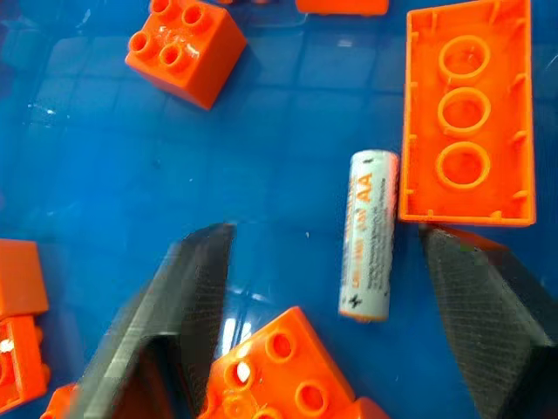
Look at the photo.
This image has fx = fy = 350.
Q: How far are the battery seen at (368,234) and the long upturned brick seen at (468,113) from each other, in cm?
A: I'd say 4.2 centimeters.
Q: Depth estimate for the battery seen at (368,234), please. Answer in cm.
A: Looks like 9.9 centimeters.
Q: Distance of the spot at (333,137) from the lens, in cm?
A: Roughly 12.4 centimeters from the viewpoint.
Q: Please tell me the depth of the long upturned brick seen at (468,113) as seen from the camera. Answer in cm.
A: The depth is 9.3 centimeters.
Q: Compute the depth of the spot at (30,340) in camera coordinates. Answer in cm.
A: About 13.7 centimeters from the camera.
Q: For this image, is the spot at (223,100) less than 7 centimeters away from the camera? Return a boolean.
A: false
